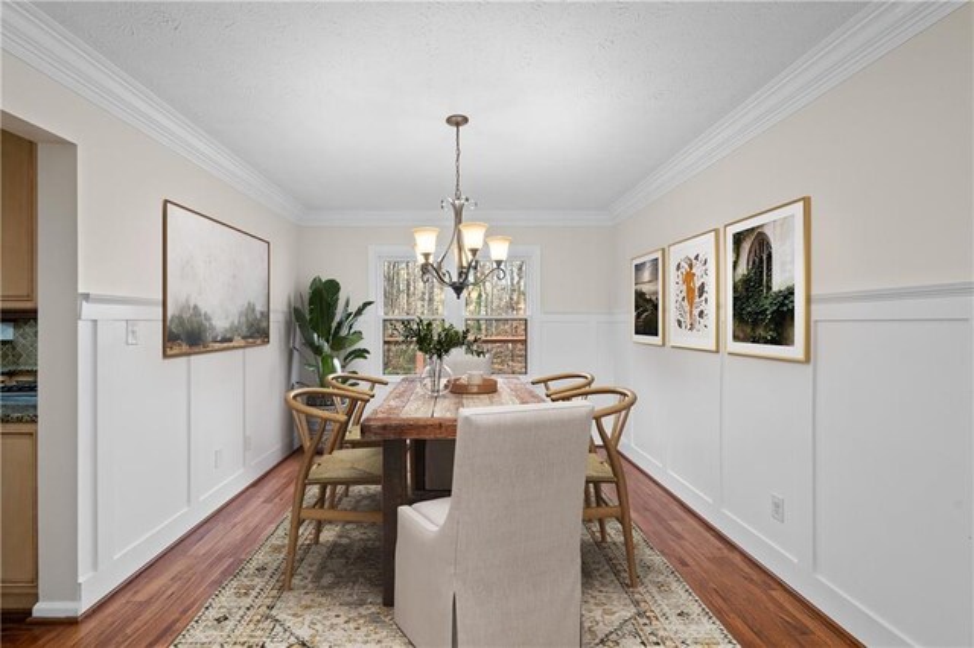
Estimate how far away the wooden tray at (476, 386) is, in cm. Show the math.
Endpoints: (449, 386), (497, 386)
Real size ≈ 28.1 cm
Size in pixels = 497 - 449 = 48 px
Focal length ≈ 550 px
Depth = focal length × real size / size in pixels = 550 × 28.1 / 48 = 322.0 cm
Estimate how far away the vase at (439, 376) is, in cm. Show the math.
Endpoints: (435, 356), (435, 396)
Real size ≈ 22.2 cm
Size in pixels = 396 - 356 = 40 px
Depth = focal length × real size / size in pixels = 550 × 22.2 / 40 = 305.2 cm
